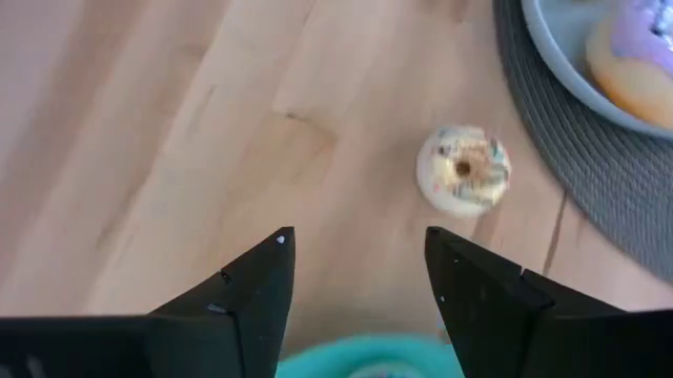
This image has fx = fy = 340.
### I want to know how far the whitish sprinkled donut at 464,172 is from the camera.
Depth: 173 mm.

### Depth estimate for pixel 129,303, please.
I'd say 176 mm.

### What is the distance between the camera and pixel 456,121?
Estimated at 195 mm.

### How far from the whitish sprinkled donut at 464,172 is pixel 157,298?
Around 172 mm.

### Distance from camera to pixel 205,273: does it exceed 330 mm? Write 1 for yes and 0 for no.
0

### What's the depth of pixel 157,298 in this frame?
176 mm from the camera.

